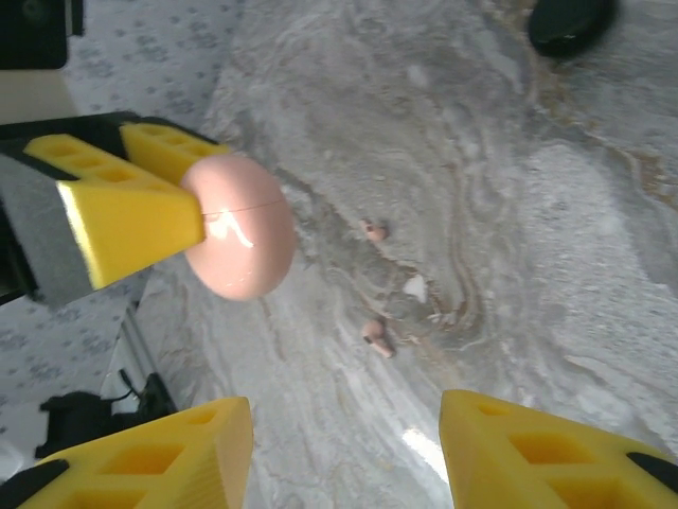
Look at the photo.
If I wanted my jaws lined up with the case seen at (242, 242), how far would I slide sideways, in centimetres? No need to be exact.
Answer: Left by 3 centimetres.
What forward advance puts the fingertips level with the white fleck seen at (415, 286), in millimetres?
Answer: 193 millimetres.
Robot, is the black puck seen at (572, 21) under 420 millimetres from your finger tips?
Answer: Yes.
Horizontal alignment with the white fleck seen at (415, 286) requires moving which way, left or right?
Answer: Right.
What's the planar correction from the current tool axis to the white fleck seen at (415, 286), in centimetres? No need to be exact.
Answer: Right by 5 centimetres / down by 8 centimetres.
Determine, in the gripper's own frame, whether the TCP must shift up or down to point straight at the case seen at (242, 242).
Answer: Up.
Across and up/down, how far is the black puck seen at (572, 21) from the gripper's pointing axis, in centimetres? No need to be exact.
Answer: Right by 13 centimetres / up by 9 centimetres.
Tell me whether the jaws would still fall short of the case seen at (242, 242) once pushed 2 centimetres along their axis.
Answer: Yes.
